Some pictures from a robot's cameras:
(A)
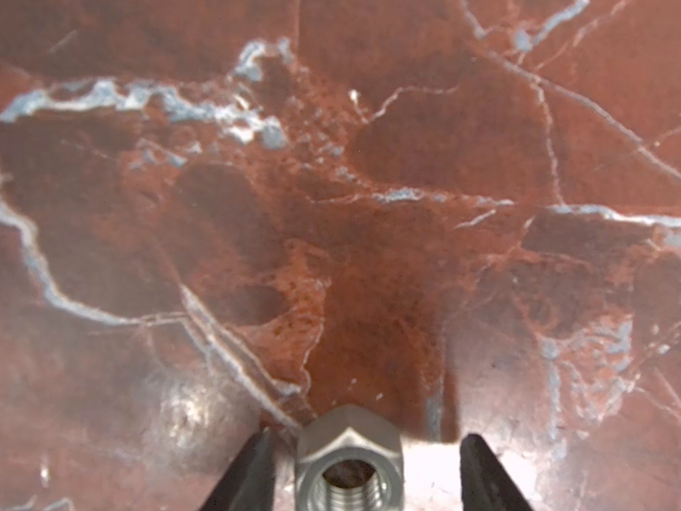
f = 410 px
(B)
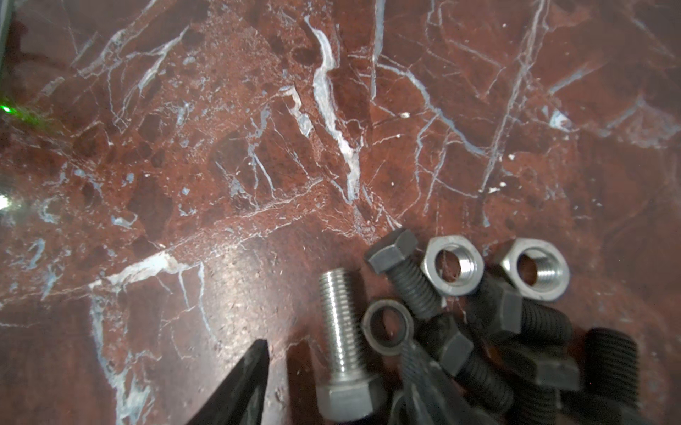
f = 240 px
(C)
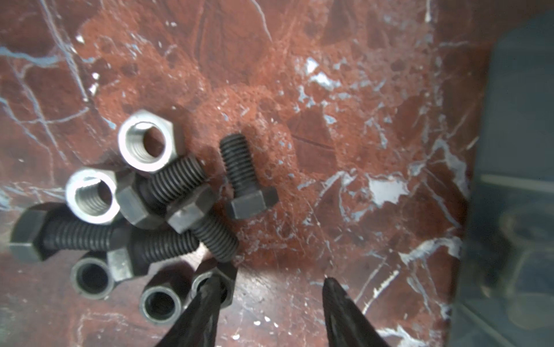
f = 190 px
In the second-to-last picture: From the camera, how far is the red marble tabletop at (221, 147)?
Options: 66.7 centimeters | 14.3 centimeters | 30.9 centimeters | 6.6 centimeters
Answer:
14.3 centimeters
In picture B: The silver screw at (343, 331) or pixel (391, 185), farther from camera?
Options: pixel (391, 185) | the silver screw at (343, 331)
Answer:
pixel (391, 185)
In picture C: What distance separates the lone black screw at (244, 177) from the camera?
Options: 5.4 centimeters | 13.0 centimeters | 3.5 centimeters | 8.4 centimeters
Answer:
8.4 centimeters
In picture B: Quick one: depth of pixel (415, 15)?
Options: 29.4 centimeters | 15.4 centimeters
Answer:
15.4 centimeters
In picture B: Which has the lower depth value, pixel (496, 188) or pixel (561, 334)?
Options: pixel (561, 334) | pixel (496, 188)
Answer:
pixel (561, 334)
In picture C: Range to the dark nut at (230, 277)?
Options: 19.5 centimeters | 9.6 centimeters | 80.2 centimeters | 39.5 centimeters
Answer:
9.6 centimeters
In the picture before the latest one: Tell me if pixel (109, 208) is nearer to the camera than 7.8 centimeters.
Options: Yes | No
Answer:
No
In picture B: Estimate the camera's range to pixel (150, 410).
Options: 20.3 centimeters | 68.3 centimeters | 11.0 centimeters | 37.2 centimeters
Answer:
11.0 centimeters
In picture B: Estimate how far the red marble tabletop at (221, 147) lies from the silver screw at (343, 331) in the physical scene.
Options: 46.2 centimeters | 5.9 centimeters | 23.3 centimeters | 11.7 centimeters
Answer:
11.7 centimeters
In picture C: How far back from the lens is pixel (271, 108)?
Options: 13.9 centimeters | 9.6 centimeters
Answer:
9.6 centimeters
